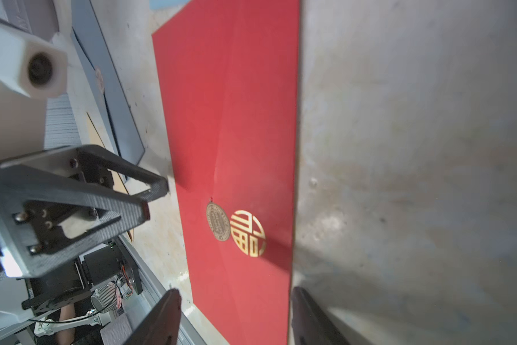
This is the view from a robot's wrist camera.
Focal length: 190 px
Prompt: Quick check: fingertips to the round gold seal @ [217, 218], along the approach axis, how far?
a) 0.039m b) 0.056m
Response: a

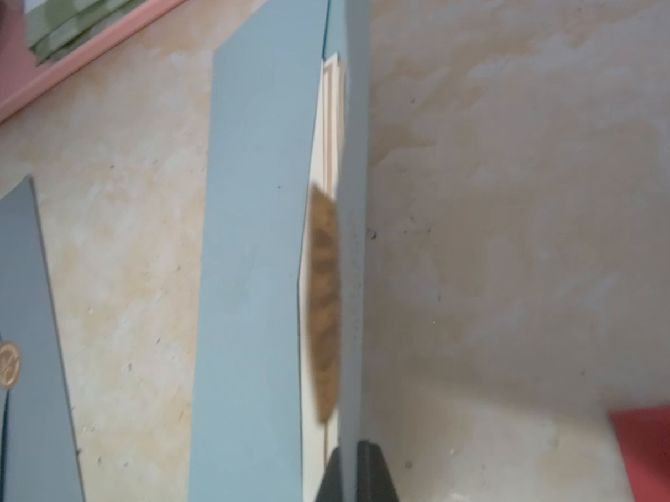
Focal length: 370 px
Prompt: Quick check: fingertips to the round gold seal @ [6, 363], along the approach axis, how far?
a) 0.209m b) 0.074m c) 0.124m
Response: c

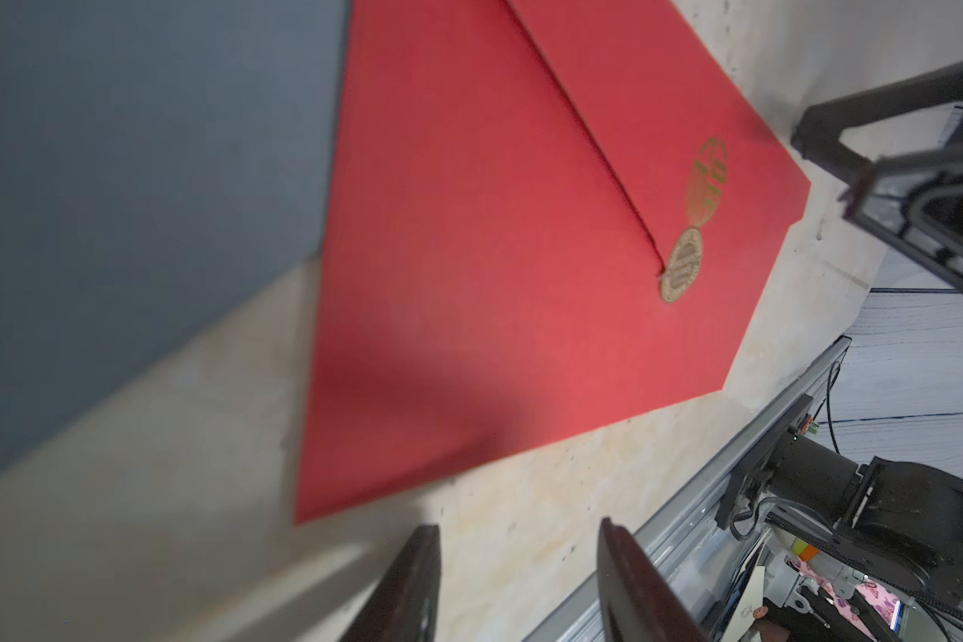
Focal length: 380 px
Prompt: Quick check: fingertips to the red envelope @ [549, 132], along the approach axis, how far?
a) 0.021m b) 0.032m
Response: a

